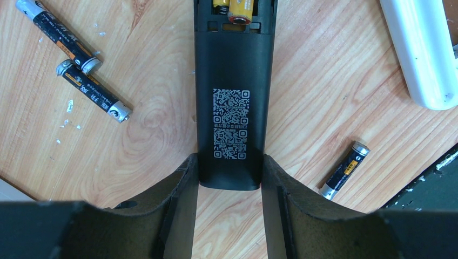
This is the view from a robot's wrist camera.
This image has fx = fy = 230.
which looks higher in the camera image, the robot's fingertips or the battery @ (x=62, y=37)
The battery @ (x=62, y=37).

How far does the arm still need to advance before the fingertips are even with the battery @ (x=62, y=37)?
2.9 centimeters.

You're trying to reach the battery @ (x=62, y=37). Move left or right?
Left.

